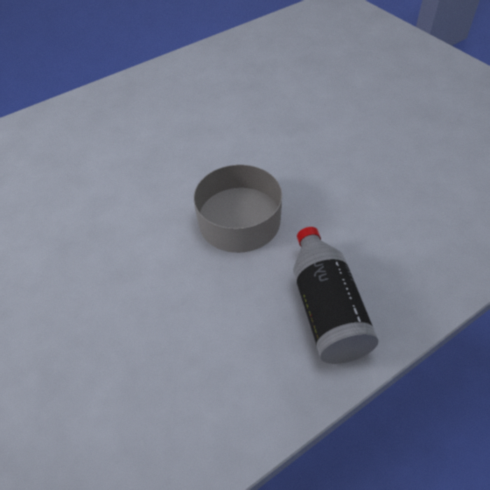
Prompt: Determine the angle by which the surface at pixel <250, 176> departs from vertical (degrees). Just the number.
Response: 1

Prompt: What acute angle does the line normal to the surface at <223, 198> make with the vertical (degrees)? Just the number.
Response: 0

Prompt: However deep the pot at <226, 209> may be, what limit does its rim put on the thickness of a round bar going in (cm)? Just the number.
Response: 12.1

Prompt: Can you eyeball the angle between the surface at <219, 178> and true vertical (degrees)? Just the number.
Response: 1

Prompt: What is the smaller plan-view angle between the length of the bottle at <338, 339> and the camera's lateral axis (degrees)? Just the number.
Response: 79

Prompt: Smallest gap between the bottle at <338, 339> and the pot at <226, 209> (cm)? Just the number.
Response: 3.8

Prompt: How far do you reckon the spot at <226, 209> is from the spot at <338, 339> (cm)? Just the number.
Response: 28.2

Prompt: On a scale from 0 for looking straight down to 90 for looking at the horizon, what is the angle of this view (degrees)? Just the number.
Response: 38

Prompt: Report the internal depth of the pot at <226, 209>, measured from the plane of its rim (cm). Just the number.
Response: 4.6

